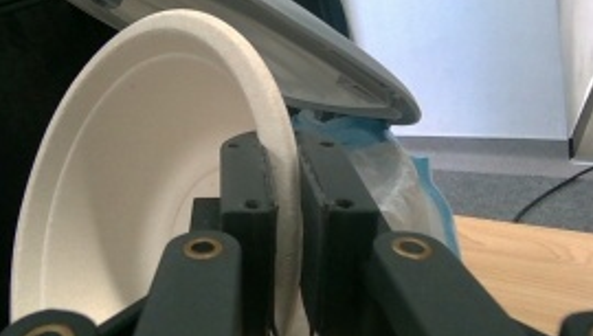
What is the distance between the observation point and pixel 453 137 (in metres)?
1.981

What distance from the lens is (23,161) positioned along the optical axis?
3.910 ft

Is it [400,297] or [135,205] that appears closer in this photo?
[400,297]

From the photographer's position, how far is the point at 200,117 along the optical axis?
0.187 metres

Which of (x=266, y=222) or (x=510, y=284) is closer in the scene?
(x=266, y=222)

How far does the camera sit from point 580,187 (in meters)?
1.645

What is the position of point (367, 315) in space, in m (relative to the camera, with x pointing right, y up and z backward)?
(0.011, -0.023, -0.079)

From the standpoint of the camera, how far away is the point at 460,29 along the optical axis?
1756 millimetres

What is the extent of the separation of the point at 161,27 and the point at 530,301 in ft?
1.442

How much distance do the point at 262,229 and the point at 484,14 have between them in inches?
71.42

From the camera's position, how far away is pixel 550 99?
68.60 inches

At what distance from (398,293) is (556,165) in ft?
6.303

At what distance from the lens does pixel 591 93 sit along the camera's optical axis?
2044 mm

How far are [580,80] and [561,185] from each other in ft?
1.562

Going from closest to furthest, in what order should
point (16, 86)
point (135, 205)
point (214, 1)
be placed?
point (214, 1)
point (135, 205)
point (16, 86)

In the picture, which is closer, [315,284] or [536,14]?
[315,284]

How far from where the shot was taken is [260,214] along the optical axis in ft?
0.255

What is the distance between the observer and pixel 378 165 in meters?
0.261

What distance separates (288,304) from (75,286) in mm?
144

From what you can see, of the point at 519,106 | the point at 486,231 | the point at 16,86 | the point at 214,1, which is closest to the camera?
the point at 214,1

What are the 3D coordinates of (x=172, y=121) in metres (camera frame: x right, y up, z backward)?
(-0.052, 0.019, -0.193)

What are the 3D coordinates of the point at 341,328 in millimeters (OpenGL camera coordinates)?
(7, -27, -83)

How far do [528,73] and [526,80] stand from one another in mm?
25
